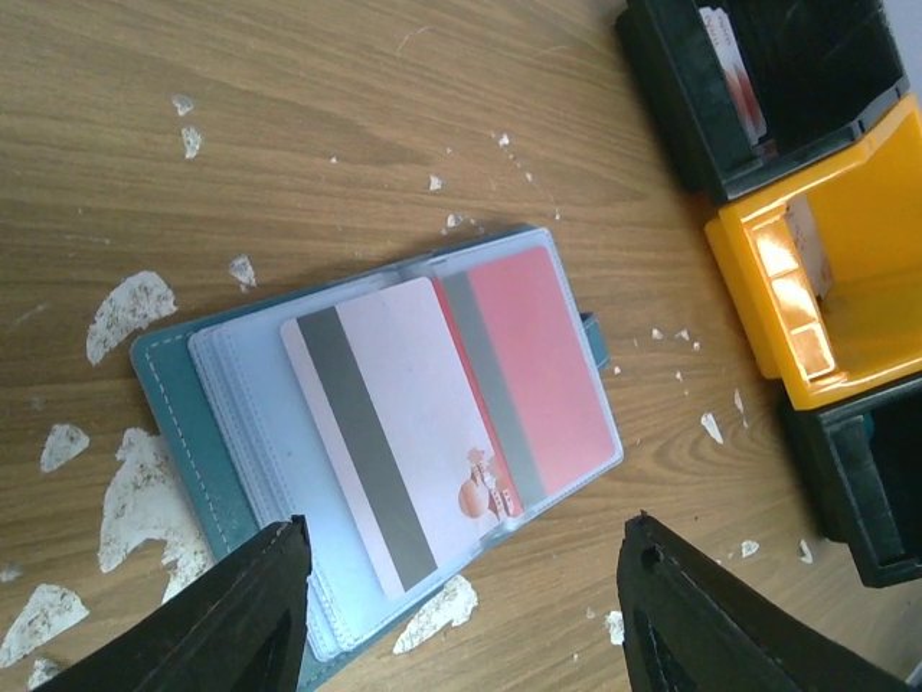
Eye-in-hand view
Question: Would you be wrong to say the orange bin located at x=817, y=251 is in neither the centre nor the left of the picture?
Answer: no

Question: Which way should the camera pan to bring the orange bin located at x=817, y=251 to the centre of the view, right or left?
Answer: right

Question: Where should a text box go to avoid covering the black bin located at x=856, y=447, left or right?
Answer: left

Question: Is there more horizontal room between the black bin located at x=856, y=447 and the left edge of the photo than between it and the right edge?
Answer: yes

